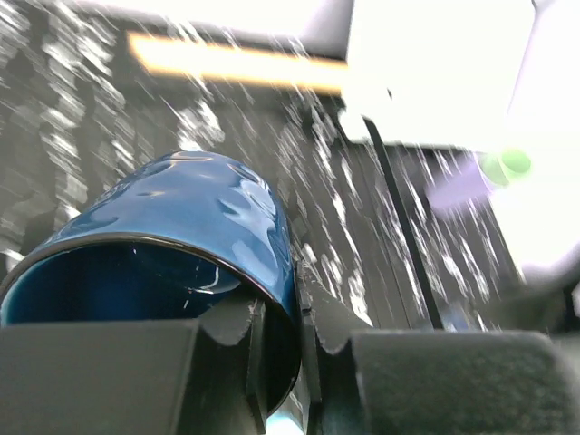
The distance from the camera to pixel 180,199 is eleven centimetres.
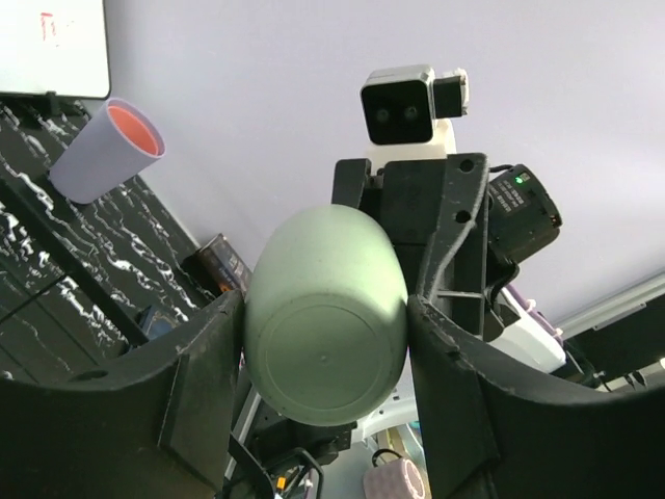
The distance from the camera to pixel 97,381 is seven centimetres.
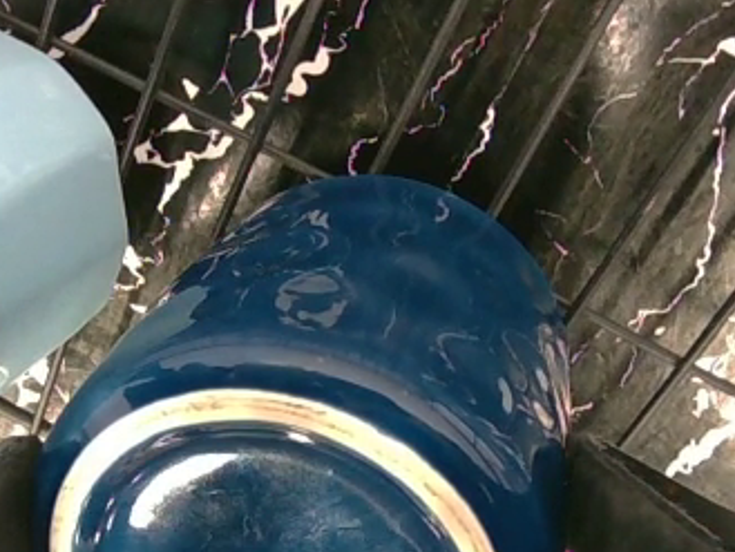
The distance from the camera to pixel 23,414 is twenty-five centimetres.
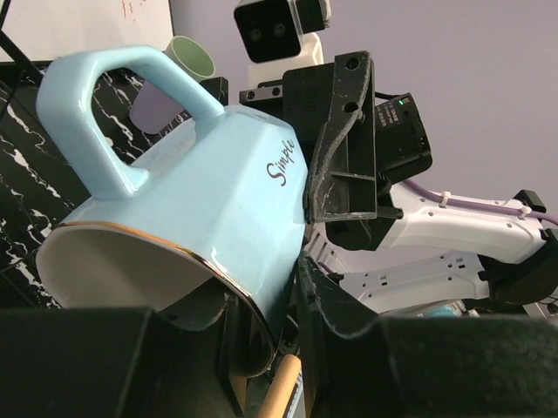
The distance from the camera to pixel 348,202 is twenty centimetres.
